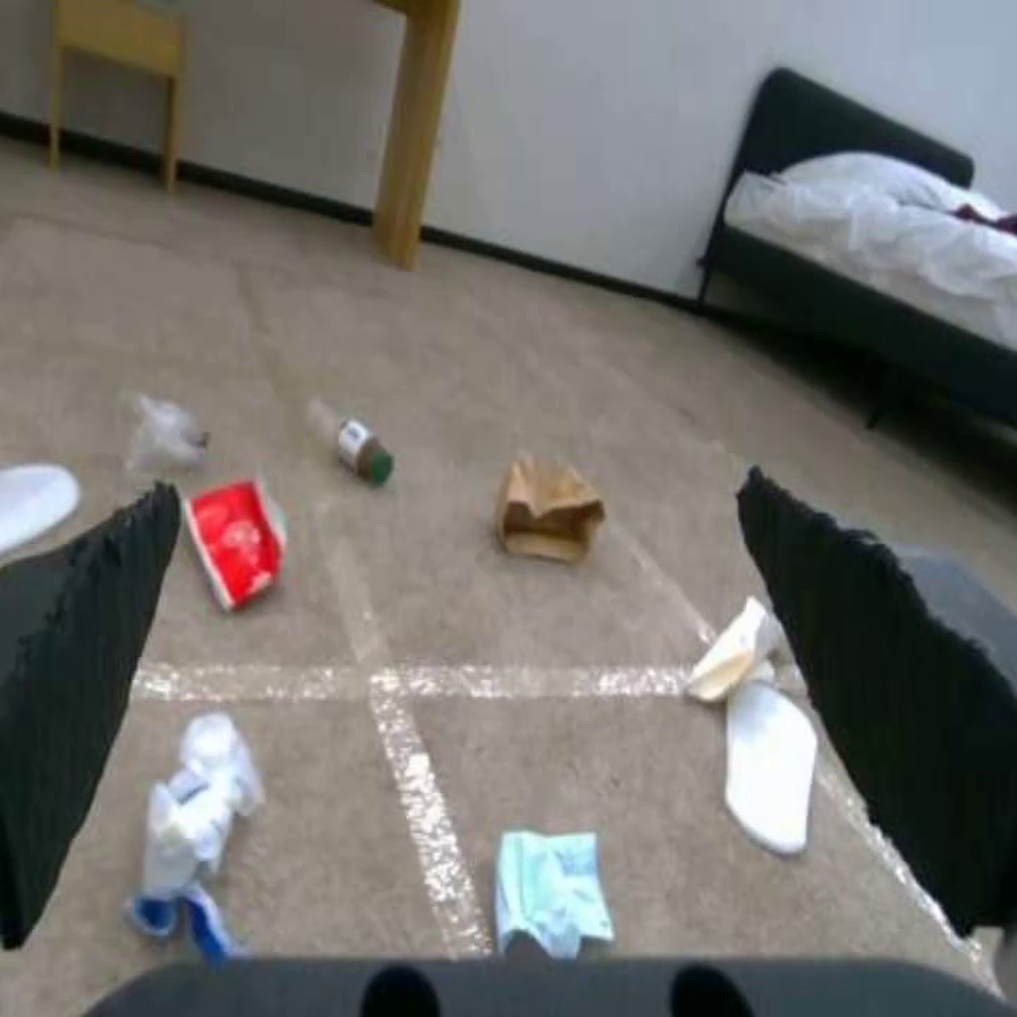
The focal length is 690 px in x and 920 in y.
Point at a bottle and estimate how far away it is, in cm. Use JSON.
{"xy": [343, 434], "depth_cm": 109.9}
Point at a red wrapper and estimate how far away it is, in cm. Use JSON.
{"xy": [234, 521], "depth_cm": 84.3}
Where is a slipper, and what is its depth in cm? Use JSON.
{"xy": [7, 507], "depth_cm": 78.6}
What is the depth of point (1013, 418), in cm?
210.0
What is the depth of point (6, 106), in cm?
213.2
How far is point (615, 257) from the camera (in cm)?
299.7
